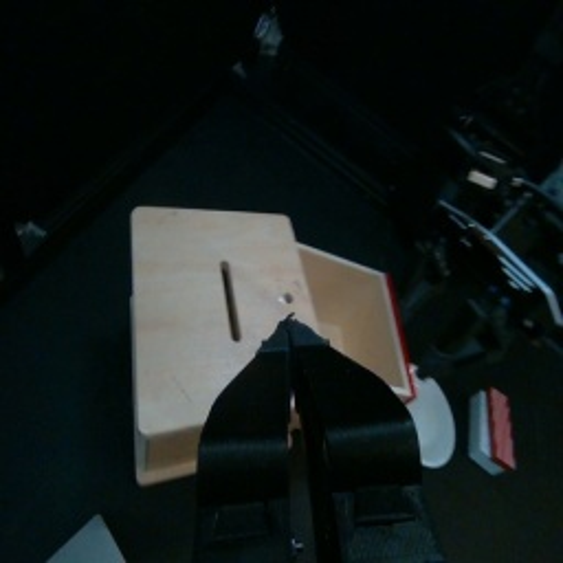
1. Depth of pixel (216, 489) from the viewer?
Approx. 6.9 cm
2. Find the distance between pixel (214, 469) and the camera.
Approx. 7.0 cm
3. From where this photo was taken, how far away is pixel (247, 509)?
Approx. 7.0 cm
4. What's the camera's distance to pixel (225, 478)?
Approx. 7.0 cm
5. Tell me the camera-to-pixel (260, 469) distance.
Approx. 7.0 cm
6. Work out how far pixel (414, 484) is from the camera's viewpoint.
Approx. 7.3 cm
